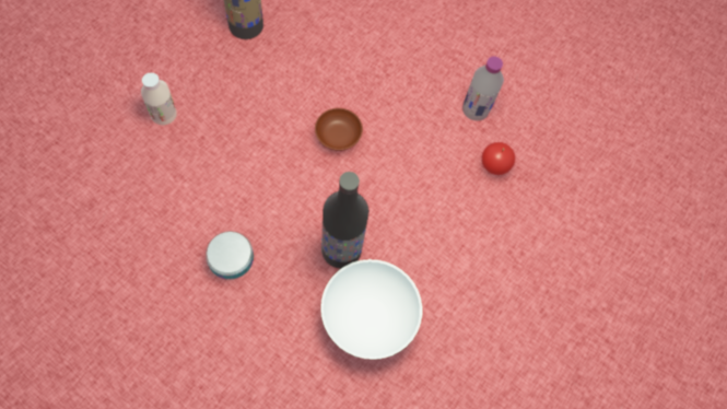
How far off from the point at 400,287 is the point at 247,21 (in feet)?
2.074

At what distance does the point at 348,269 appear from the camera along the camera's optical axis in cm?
119.7

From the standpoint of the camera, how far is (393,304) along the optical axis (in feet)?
4.023

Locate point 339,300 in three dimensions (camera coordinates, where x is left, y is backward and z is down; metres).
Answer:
(0.043, -1.214, 0.171)

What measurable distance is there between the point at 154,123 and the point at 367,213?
527 mm

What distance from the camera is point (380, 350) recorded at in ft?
3.856

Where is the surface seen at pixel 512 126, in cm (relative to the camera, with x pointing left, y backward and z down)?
(-30.6, -140.1, -16.1)

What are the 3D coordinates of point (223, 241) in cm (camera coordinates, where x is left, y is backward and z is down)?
(25.4, -122.3, 6.6)

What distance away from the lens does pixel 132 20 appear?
4.739 ft

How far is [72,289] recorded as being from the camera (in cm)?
120.5

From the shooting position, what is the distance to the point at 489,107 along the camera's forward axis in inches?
53.54

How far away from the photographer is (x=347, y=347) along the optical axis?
1164mm

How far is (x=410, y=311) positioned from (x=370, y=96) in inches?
18.35

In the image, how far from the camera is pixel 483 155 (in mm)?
1323

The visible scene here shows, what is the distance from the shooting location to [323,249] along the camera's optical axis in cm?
122.7

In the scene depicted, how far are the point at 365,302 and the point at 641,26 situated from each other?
2.935 feet
